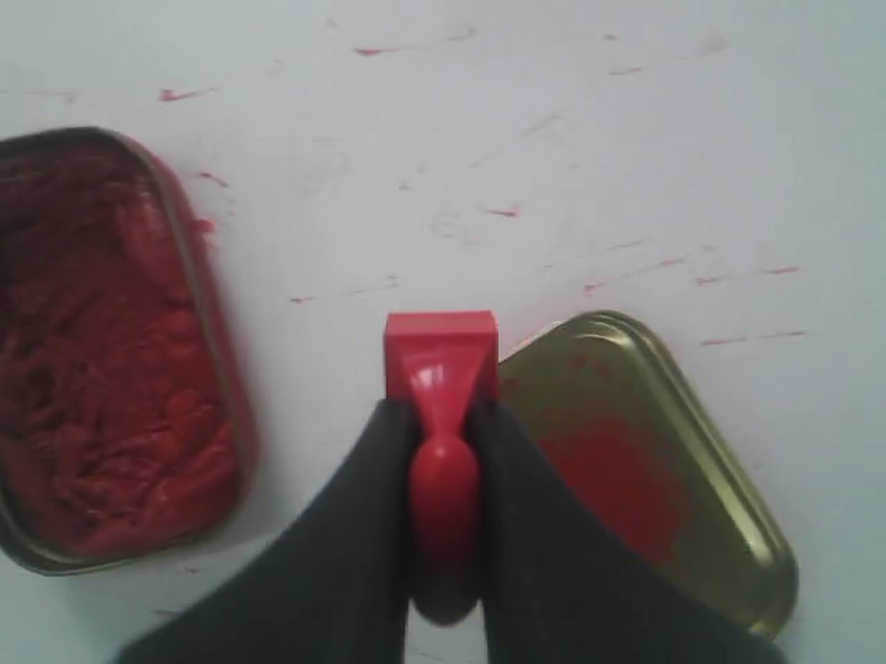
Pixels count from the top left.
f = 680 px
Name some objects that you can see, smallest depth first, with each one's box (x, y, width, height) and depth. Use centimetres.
metal tray: [0, 127, 257, 448], 21.1 cm
rectangular container: [0, 127, 256, 447], 22.6 cm
metal tray: [500, 311, 297, 327], 23.6 cm

